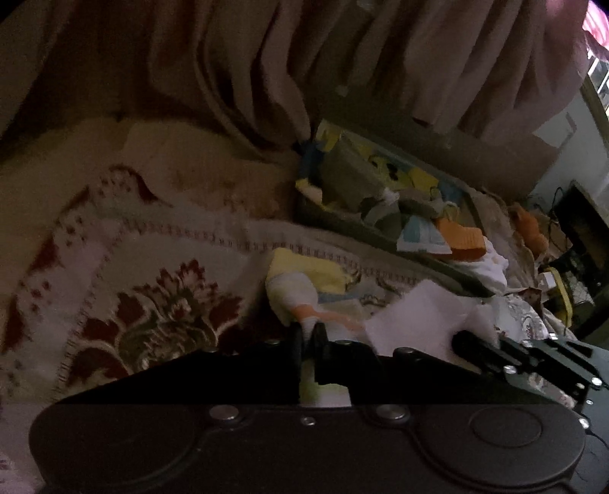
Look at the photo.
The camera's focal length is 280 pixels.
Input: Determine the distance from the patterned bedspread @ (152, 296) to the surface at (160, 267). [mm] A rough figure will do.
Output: Around 29 millimeters
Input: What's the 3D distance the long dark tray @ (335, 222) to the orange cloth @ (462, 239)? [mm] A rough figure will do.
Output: Around 200 millimeters
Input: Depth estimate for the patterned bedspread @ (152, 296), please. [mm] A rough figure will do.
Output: Around 200 millimeters
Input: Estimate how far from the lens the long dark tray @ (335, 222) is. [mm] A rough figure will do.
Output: Around 310 millimeters
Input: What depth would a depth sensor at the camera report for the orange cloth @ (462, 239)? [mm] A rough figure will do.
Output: Around 367 millimeters
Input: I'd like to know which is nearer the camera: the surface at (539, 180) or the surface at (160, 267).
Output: The surface at (160, 267)
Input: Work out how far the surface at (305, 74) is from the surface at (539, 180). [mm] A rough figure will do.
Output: Around 797 millimeters
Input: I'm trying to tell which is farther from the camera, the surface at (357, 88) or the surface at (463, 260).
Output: The surface at (357, 88)
